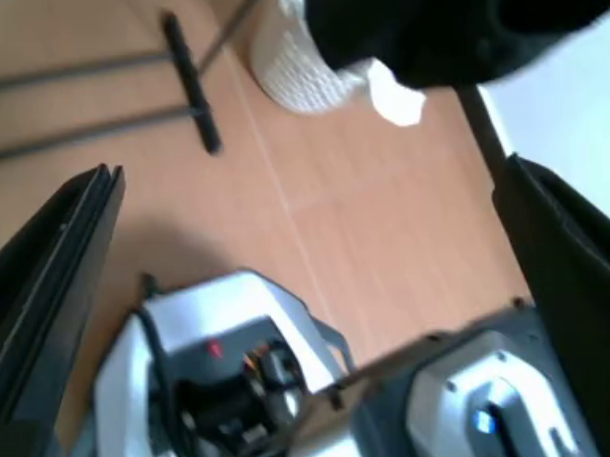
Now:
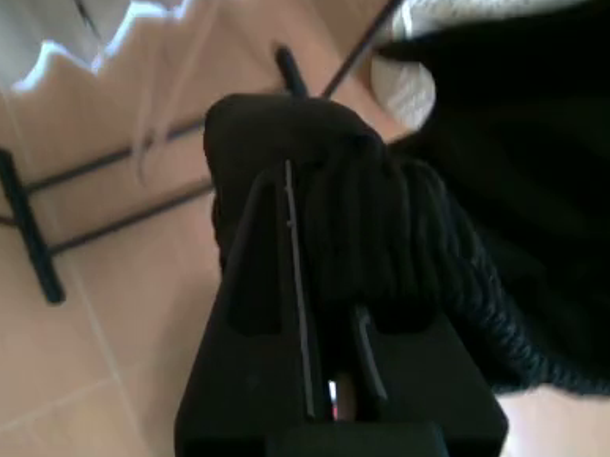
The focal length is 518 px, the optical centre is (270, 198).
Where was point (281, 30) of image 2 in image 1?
[168, 0]
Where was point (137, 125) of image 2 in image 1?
[10, 61]
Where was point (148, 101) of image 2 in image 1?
[23, 40]
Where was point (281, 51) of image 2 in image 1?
[168, 17]
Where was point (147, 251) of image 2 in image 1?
[6, 195]
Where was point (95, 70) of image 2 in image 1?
out of view
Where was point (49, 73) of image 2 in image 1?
out of view
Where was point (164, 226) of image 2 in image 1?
[29, 170]
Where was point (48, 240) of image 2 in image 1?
out of view
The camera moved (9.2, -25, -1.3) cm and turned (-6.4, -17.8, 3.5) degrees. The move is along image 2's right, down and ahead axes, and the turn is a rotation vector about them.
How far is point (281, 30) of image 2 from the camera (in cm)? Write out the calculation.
In image 1: (168, 0)
Lens distortion: small
Corrected for the turn = (168, 0) rotated by (6.4, 17.8, -3.5) degrees = (315, -64)
Shift in y = -64 - 30 = -94 px
Pixels from centre = -64 - 198 = -262 px
Depth = (focal length * move down - pixels from centre * move ahead) / shift = (518 * (-25) - (-262) * (-1.3)) / (-94) = (-12950 - 340.6) / (-94) = -13290.6 / (-94) = 141.4 cm
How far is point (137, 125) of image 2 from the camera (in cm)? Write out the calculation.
In image 1: (10, 61)
Lens distortion: small
Corrected for the turn = (10, 61) rotated by (6.4, 17.8, -3.5) degrees = (176, 24)
Shift in y = 24 - 125 = -101 px
Pixels from centre = 24 - 198 = -174 px
Depth = (focal length * move down - pixels from centre * move ahead) / shift = (518 * (-25) - (-174) * (-1.3)) / (-101) = (-12950 - 226.2) / (-101) = -13176.2 / (-101) = 130.5 cm
